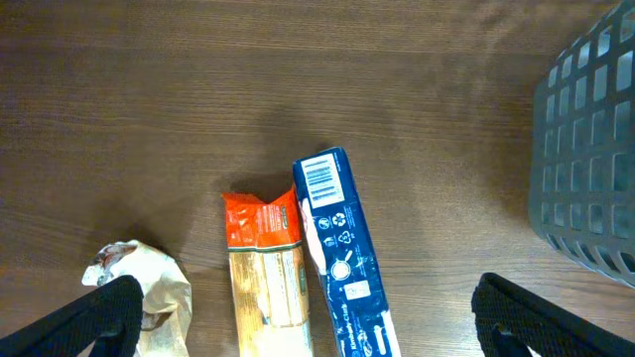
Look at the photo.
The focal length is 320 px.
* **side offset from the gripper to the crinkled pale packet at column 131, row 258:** Left: 19cm.
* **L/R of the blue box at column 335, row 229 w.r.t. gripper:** Right.
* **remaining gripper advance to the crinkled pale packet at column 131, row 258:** 19cm.
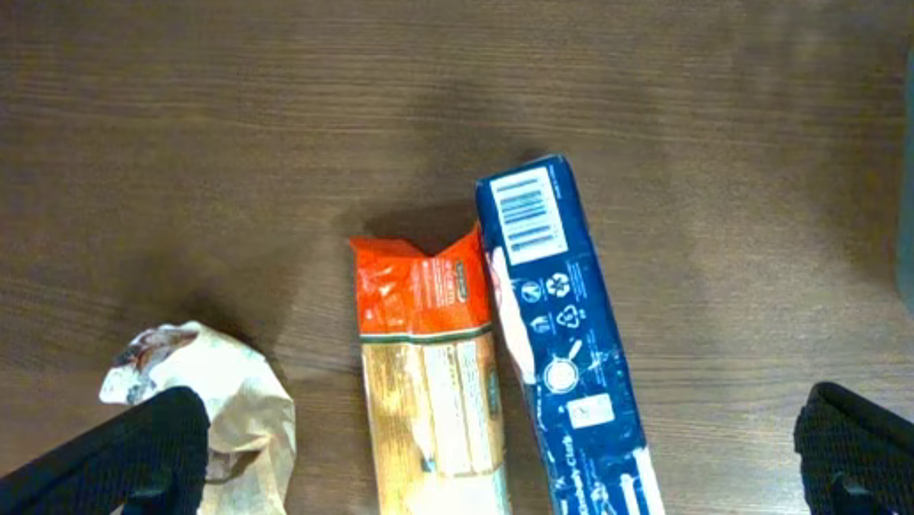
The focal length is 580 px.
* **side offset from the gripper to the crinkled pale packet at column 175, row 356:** Left: 20cm.
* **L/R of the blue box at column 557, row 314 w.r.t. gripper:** Right.
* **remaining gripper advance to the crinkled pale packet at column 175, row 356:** 19cm.
